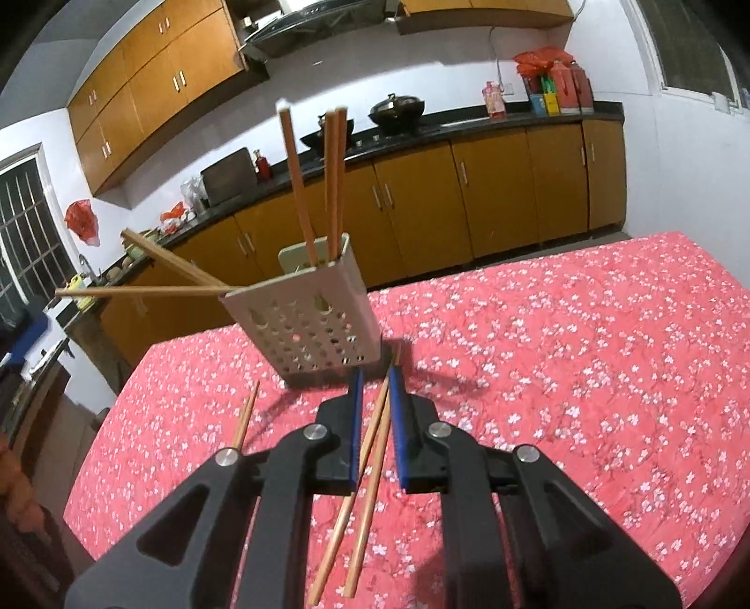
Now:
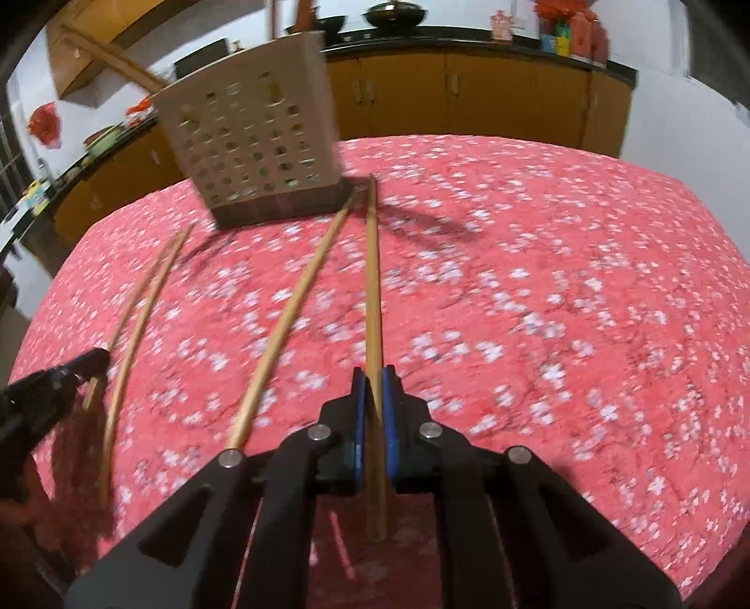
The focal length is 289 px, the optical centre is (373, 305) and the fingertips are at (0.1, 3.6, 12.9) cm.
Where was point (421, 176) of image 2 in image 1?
[443, 334]
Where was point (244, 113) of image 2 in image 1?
[303, 317]
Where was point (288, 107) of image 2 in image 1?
[337, 313]
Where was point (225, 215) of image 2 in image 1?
[294, 379]
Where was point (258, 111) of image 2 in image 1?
[314, 316]
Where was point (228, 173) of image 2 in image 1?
[293, 353]
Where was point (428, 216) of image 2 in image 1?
[449, 378]
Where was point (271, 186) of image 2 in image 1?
[330, 363]
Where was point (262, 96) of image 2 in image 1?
[315, 306]
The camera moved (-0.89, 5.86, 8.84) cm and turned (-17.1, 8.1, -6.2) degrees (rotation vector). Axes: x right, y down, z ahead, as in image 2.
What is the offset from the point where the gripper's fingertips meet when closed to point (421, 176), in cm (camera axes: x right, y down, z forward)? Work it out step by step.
Same point in image 1: (443, 334)
Lens distortion: too large to triangulate
Depth by eye ≈ 24.4 cm
Right of the camera ≈ 4.4 cm
Down from the camera ≈ -11.8 cm
From the fingertips = (right, down, depth) - fingertips = (4.4, -11.8, 24.4) - (0.1, 3.6, 12.9) = (4.3, -15.4, 11.5) cm
Would closing now pinch that exact spot? no
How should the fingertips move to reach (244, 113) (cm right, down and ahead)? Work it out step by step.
Same point in image 1: (303, 317)
Lens distortion: too large to triangulate
Depth by eye ≈ 15.1 cm
Right of the camera ≈ -8.9 cm
Down from the camera ≈ -13.2 cm
From the fingertips = (right, down, depth) - fingertips = (-8.9, -13.2, 15.1) - (0.1, 3.6, 12.9) = (-9.0, -16.8, 2.2) cm
Would closing now pinch that exact spot? no
